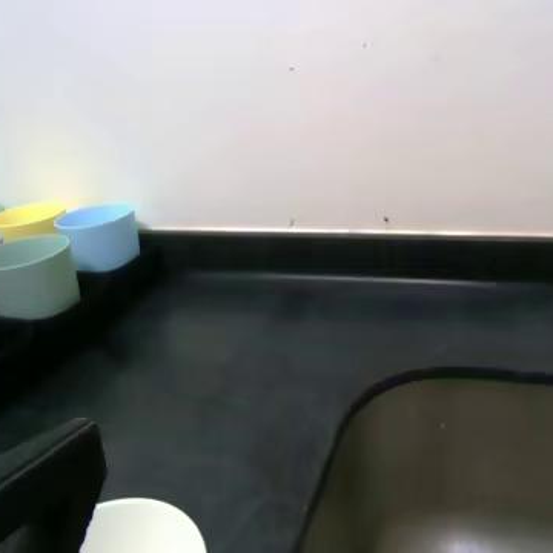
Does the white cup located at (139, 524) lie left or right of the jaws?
left
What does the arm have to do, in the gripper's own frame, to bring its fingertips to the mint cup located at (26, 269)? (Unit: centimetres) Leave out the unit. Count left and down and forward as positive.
(26.2, 10.5, 28.3)
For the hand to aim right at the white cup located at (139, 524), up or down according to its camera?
down
